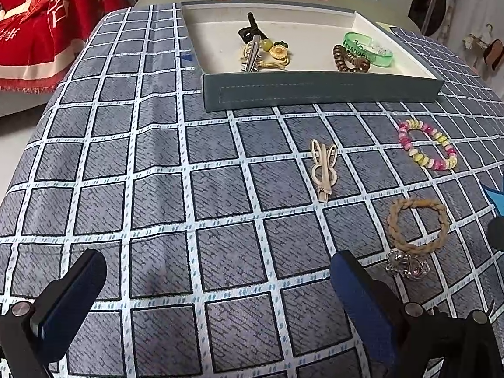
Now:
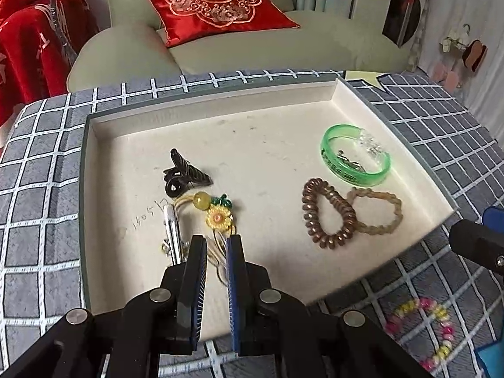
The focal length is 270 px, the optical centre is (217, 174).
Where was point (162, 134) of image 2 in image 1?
[232, 23]
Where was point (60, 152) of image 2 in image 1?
[151, 28]
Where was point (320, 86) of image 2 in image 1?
[344, 15]
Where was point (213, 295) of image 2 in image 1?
hidden
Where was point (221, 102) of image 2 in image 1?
[273, 10]
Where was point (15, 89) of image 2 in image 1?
[75, 24]
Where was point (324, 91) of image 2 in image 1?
[347, 19]
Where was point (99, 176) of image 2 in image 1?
[189, 34]
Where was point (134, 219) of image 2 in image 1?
[217, 51]
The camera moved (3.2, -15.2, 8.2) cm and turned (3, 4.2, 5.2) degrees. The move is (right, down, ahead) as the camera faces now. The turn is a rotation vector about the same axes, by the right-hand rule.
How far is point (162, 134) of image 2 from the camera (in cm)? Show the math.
Match in image 1: (232, 23)
Lens distortion: too large to triangulate
Depth by eye ≈ 26.1 cm
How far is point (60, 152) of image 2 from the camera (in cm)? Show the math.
Match in image 1: (151, 28)
Lens distortion: too large to triangulate
Depth by eye ≈ 24.7 cm
